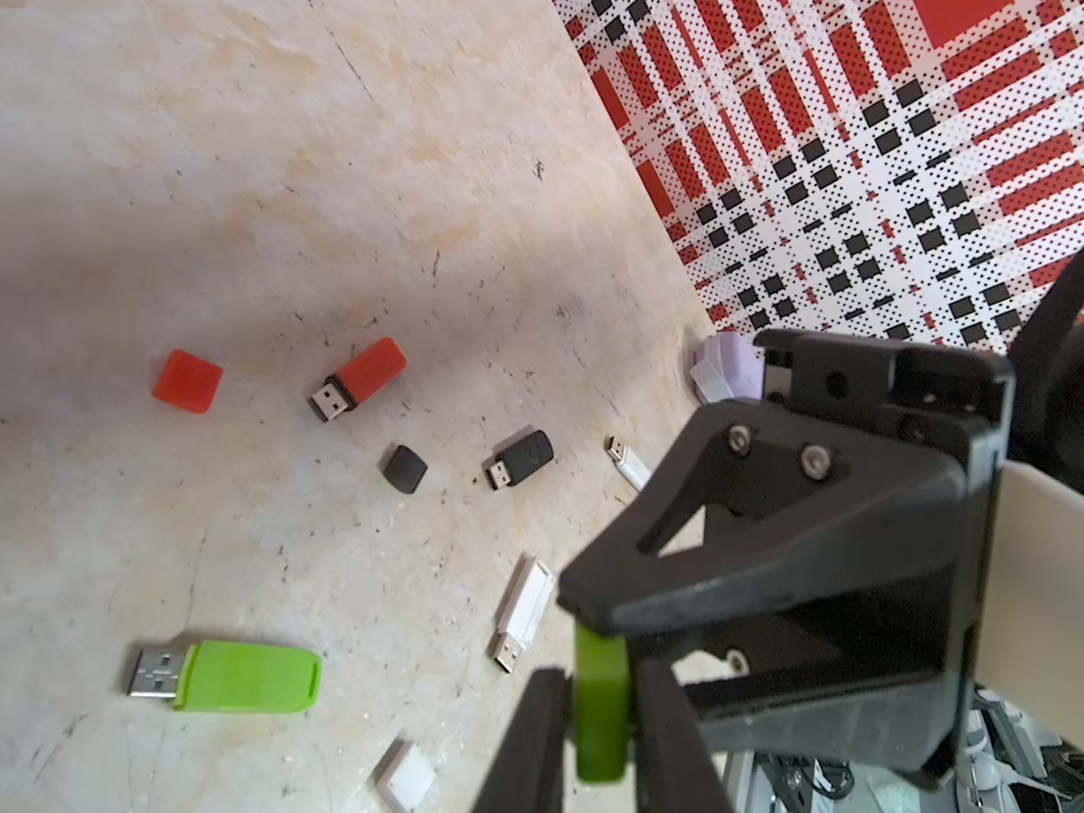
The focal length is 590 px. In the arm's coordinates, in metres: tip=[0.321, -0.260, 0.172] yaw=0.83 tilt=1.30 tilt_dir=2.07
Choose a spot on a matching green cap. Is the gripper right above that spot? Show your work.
Matching green cap: at (602, 708)
Where the gripper would land: (598, 694)
Gap right in the image ≈ -0.002 m
Gap up in the image ≈ -0.002 m
Image right, in the arm's axes = (cos(yaw), sin(yaw)) = (cos(0.83), sin(0.83)) = (0.675, 0.738)
Image up, in the arm's axes = (-sin(yaw), cos(yaw)) = (-0.738, 0.675)
Move = gap right × image right + gap up × image up = -0.002 × (0.675, 0.738) + (-0.002) × (-0.738, 0.675) = (0.000, -0.003) m
New position = tip + move = (0.321, -0.260) + (0.000, -0.003) = (0.321, -0.263) m
Distance to move = √(0.000² + (-0.003)²) = 0.003 m
Lined up (within 0.02 m)? 0.003 < 0.02, so yes
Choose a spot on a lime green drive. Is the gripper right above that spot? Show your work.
Lime green drive: at (245, 676)
Where the gripper would land: (598, 694)
Gap right in the image ≈ 0.006 m, ignoring height (the point only appears left of the landing spot because of the viewpoint)
Gap up in the image ≈ 0.026 m
Image right, in the arm's axes = (cos(yaw), sin(yaw)) = (cos(0.83), sin(0.83)) = (0.675, 0.738)
Image up, in the arm's axes = (-sin(yaw), cos(yaw)) = (-0.738, 0.675)
Move = gap right × image right + gap up × image up = 0.006 × (0.675, 0.738) + 0.026 × (-0.738, 0.675) = (-0.015, 0.022) m
New position = tip + move = (0.321, -0.260) + (-0.015, 0.022) = (0.306, -0.238) m
Distance to move = √((-0.015)² + 0.022²) = 0.027 m
Lined up (within 0.02 m)? 0.027 ≥ 0.02, so no
